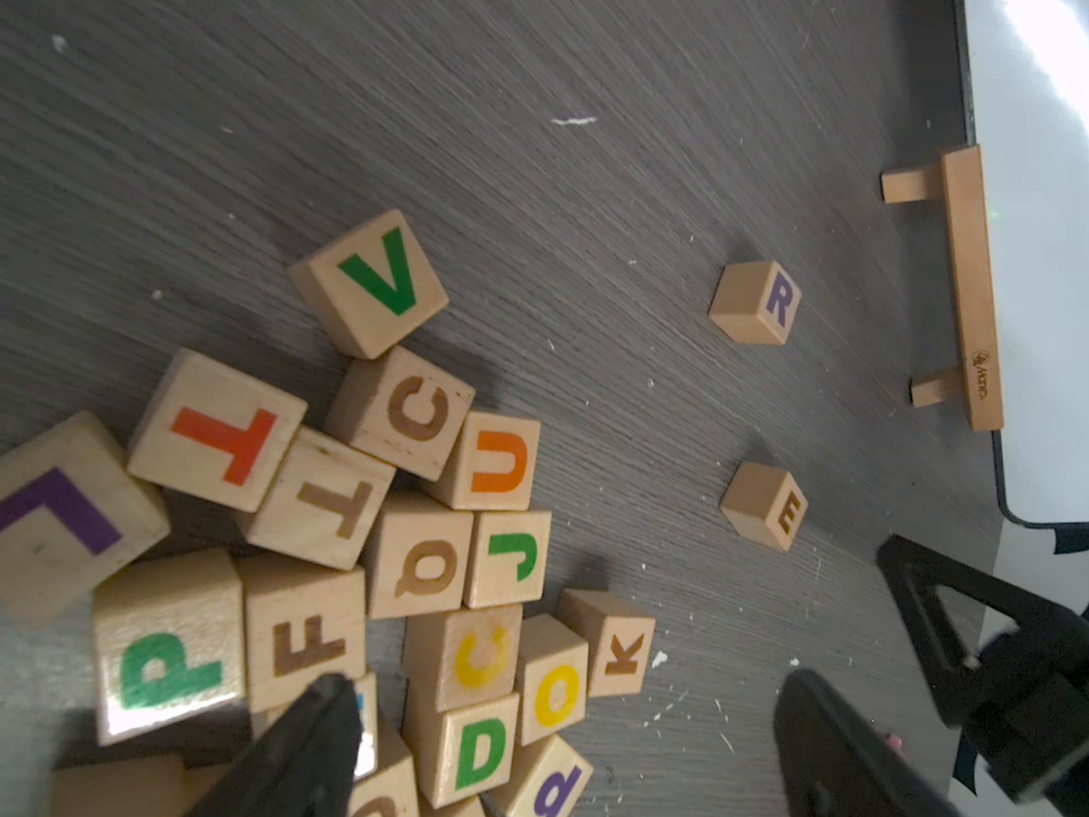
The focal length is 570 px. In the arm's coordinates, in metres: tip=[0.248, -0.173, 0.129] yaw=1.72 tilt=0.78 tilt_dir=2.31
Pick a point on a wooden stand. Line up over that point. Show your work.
Wooden stand: at (953, 180)
Going straight down, the gripper lands at: (361, 566)
Error right in the picture ≈ 0.385 m
Error up in the picture ≈ 0.157 m
Picture right, in the arm's axes = (cos(yaw), sin(yaw)) = (cos(1.72), sin(1.72)) = (-0.149, 0.989)
Picture up, in the arm's axes = (-sin(yaw), cos(yaw)) = (-0.989, -0.149)
Move = error right × picture right + error up × picture up = 0.385 × (-0.149, 0.989) + 0.157 × (-0.989, -0.149) = (-0.213, 0.357) m
Goal = tip + move = (0.248, -0.173) + (-0.213, 0.357) = (0.035, 0.184) m
Distance to move = √((-0.213)² + 0.357²) = 0.416 m
Lined up before the move (within 0.02 m)? 0.416 ≥ 0.02, so no
